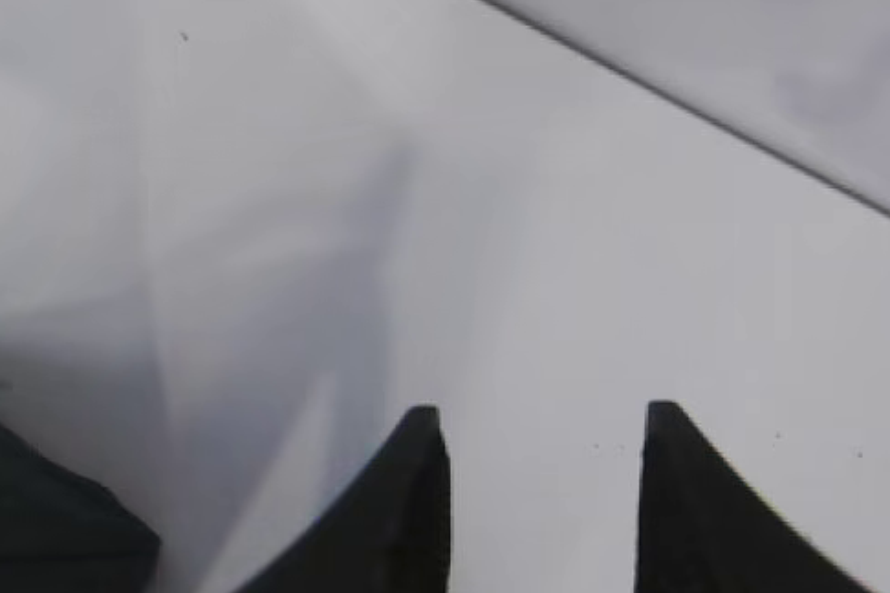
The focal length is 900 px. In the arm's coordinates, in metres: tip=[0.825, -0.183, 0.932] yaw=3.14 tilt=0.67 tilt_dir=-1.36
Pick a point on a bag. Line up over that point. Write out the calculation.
Bag: pixel (37, 577)
Going straight down, the gripper lands at: (611, 476)
Gap right in the image: about -0.147 m
Gap up in the image: about -0.023 m
Image right, in the arm's axes = (cos(yaw), sin(yaw)) = (cos(3.14), sin(3.14)) = (-1.000, 0.002)
Image up, in the arm's axes = (-sin(yaw), cos(yaw)) = (-0.002, -1.000)
Move = gap right * image right + gap up * image up = -0.147 * (-1.000, 0.002) + (-0.023) * (-0.002, -1.000) = (0.147, 0.023) m
New position = tip + move = (0.825, -0.183) + (0.147, 0.023) = (0.972, -0.160) m
Distance to move = sqrt(0.147^2 + 0.023^2) = 0.149 m
Already lined up (within 0.02 m)? 0.149 >= 0.02, so no
